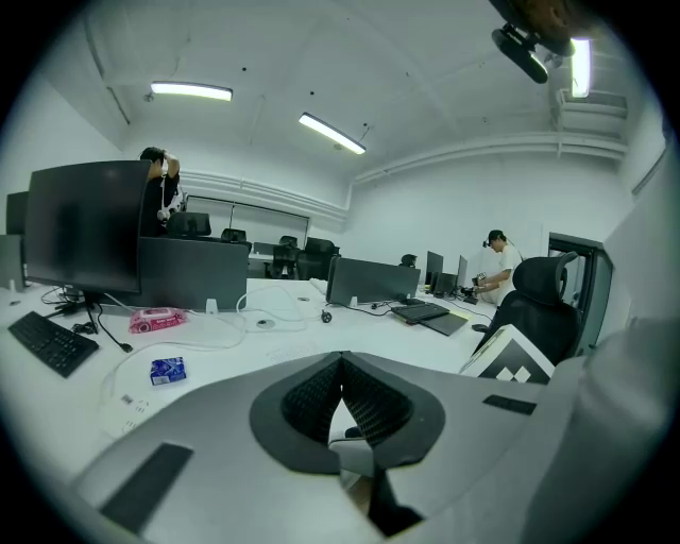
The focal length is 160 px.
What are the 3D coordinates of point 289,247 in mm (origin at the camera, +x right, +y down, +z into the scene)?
(-892, -485, 2781)

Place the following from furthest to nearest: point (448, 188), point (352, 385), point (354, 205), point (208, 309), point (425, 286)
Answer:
point (354, 205), point (448, 188), point (425, 286), point (208, 309), point (352, 385)

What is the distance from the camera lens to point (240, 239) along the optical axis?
6.432 ft

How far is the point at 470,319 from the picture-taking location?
0.858 m

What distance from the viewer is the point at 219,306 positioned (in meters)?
0.495

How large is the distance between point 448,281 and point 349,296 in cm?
135.4

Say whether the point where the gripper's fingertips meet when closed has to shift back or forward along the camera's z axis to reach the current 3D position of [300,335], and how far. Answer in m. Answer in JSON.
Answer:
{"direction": "forward", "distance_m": 0.376}

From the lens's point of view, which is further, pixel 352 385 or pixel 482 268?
pixel 482 268

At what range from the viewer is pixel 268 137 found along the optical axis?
2.358 m

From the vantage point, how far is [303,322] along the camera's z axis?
1.905 ft

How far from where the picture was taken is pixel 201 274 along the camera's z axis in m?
0.444

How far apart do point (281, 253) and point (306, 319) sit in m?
2.459

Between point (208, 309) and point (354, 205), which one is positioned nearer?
point (208, 309)

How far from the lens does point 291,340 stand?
445 millimetres

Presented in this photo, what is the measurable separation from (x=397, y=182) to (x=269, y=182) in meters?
2.518

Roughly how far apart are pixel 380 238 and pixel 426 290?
1.885 metres

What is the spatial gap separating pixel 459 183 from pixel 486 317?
2157 millimetres

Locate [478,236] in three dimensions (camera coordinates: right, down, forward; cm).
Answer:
(191.7, -52.0, 177.5)

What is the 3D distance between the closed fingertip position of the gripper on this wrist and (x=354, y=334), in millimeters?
474

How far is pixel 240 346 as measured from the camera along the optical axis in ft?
1.185

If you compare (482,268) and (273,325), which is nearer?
(273,325)

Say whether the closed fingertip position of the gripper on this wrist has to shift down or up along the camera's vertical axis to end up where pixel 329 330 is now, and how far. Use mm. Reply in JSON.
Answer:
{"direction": "down", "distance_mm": 148}

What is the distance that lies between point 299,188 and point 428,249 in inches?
106.89

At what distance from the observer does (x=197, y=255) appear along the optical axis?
426 millimetres

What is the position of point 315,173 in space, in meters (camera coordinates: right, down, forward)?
(-0.522, -2.159, 3.101)

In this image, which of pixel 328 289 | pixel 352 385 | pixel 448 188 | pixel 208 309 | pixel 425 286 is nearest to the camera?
pixel 352 385

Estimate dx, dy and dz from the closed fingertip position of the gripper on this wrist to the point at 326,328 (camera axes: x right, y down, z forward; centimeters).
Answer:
(-5.3, 14.4, 44.8)
